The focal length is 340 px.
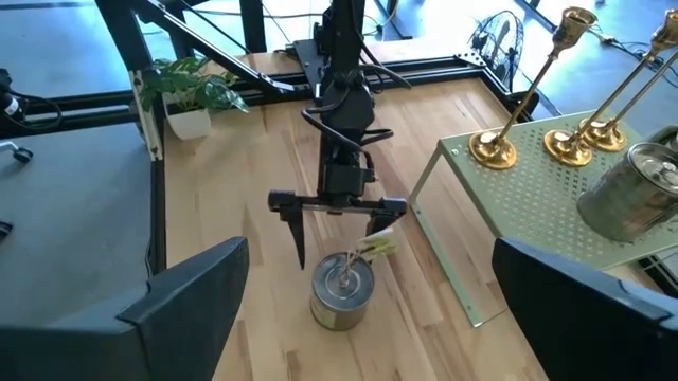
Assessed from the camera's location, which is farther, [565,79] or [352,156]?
[565,79]

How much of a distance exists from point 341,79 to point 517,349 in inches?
16.94

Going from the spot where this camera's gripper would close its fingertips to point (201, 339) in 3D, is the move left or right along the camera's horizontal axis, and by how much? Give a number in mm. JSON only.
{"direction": "left", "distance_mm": 43}

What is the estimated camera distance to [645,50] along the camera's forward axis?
2780 mm

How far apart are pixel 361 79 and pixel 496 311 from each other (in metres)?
0.38

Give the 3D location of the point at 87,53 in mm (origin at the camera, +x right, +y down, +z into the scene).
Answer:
(-1605, -847, 2102)

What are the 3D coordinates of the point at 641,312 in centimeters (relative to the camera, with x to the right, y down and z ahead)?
(5.3, 2.2, 6.2)

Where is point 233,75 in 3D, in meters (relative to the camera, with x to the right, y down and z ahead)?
(-0.223, -0.227, 0.676)

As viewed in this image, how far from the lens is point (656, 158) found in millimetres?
366

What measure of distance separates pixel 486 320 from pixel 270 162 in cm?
43.4

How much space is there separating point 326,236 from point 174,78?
35.2 cm

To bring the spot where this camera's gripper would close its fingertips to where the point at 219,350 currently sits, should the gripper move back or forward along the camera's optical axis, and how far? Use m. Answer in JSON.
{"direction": "back", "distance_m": 0.022}

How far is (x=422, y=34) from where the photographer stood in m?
2.66

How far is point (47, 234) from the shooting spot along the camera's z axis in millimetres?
1377

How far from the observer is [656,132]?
16.29 inches

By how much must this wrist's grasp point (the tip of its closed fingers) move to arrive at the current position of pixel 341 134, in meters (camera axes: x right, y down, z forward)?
(-0.016, -0.085, 0.303)

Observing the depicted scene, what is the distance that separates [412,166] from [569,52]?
111.68 inches

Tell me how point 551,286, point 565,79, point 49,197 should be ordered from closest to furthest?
point 551,286 < point 49,197 < point 565,79

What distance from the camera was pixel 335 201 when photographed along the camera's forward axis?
1.466 feet

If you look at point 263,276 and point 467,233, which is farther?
point 467,233

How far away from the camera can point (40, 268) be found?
1294 millimetres

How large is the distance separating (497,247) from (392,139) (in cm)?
59.5

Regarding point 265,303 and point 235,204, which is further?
point 235,204

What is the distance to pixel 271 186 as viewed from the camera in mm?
592

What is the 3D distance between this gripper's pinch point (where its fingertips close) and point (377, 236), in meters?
0.33

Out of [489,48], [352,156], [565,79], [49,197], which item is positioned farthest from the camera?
[565,79]

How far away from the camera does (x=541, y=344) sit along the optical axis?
0.09 meters
